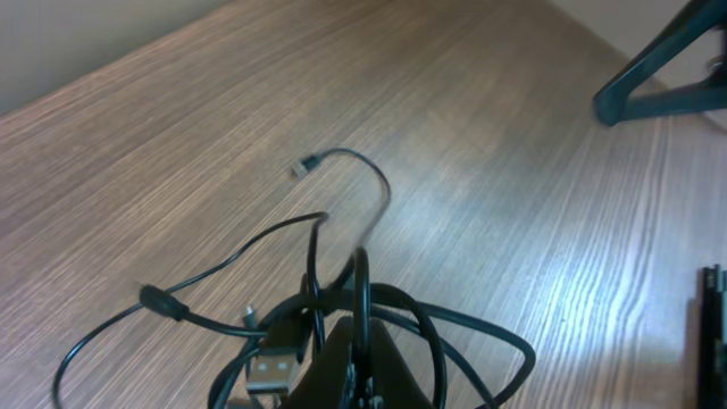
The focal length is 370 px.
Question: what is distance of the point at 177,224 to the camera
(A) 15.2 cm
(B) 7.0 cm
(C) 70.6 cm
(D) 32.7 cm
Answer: D

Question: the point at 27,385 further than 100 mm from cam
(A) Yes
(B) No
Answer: A

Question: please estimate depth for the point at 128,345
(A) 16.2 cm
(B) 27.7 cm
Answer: B

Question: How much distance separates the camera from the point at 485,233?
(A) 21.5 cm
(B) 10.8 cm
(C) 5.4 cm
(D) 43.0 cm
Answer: D

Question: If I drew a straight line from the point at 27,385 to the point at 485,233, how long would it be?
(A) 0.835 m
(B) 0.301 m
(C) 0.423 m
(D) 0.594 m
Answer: C

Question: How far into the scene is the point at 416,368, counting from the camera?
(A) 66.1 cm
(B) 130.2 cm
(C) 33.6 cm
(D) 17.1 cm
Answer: C

